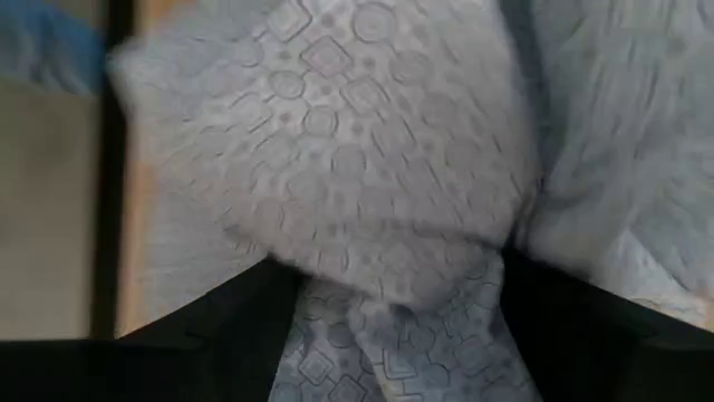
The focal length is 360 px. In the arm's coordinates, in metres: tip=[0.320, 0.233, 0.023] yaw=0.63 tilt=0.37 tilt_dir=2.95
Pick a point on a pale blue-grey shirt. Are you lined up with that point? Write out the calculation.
Pale blue-grey shirt: pixel (379, 268)
Where the gripper would land: (395, 264)
Gap right in the picture ~ -0.001 m
Gap up in the picture ~ 0.004 m
Picture right, in the arm's axes = (cos(yaw), sin(yaw)) = (cos(0.63), sin(0.63)) = (0.808, 0.589)
Picture up, in the arm's axes = (-sin(yaw), cos(yaw)) = (-0.589, 0.808)
Move = gap right * picture right + gap up * picture up = -0.001 * (0.808, 0.589) + 0.004 * (-0.589, 0.808) = (-0.003, 0.003) m
Goal = tip + move = (0.320, 0.233) + (-0.003, 0.003) = (0.317, 0.236) m
Distance to move = sqrt((-0.003)**2 + 0.003**2) = 0.004 m
Lined up (within 0.02 m)? 0.004 < 0.02, so yes
